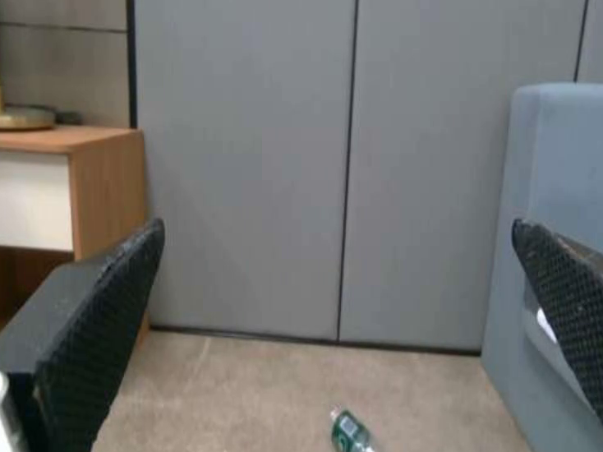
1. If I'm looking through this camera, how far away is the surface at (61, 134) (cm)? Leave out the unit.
82.8
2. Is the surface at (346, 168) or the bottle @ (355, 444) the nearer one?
bottle @ (355, 444)
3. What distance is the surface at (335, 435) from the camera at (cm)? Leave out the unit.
76.2
